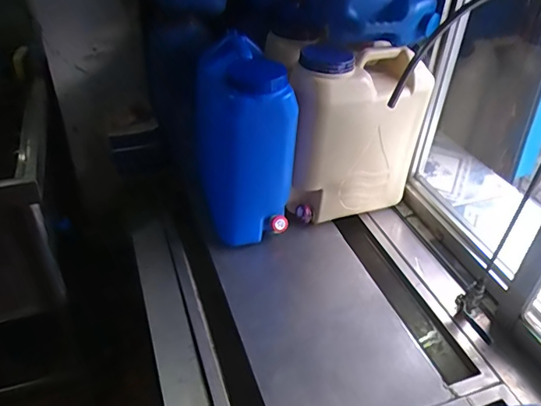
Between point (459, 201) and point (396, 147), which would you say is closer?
point (396, 147)

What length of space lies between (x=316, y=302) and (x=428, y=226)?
448 millimetres

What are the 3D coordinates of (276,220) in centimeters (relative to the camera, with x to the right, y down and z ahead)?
(1.5, 4.4, 118.7)

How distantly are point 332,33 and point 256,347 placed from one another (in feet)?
2.563

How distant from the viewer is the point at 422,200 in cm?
135.7

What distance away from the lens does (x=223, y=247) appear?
3.870ft

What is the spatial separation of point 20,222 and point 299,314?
64.1cm

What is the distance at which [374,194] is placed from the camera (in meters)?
1.266

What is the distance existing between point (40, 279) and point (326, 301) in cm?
71.5

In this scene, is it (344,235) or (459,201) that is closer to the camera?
(344,235)

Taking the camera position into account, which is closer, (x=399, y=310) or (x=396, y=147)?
(x=399, y=310)

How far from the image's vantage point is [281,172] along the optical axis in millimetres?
1106

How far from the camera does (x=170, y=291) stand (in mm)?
1046

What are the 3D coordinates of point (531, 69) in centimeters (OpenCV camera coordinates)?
(76.8, -39.2, 138.4)

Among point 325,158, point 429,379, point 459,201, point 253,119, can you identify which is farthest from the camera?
point 459,201

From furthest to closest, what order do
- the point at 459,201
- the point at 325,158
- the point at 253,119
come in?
the point at 459,201, the point at 325,158, the point at 253,119

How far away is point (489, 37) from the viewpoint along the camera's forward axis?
46.92 inches

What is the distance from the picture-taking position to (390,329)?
3.273 feet

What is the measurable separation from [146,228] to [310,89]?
569mm

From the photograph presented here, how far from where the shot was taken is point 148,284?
1.050 metres

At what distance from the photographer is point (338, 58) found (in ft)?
3.324

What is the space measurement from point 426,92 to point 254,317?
66.5 cm

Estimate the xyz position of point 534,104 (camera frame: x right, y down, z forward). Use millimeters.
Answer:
(801, -299, 1426)
